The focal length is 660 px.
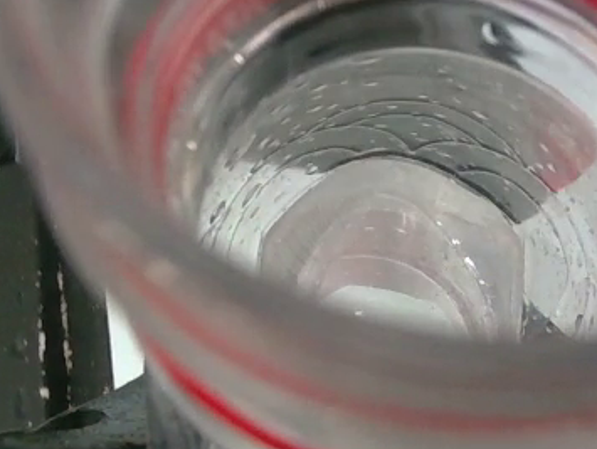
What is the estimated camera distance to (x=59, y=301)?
377mm

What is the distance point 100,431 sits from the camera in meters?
0.073

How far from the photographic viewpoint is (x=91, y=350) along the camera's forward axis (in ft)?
1.204

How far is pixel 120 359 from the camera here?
1.186ft

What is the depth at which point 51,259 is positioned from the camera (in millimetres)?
384

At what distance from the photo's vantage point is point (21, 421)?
14.03 inches

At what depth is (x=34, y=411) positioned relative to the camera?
14.05 inches

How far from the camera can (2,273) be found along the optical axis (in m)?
0.382

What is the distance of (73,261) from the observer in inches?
15.12
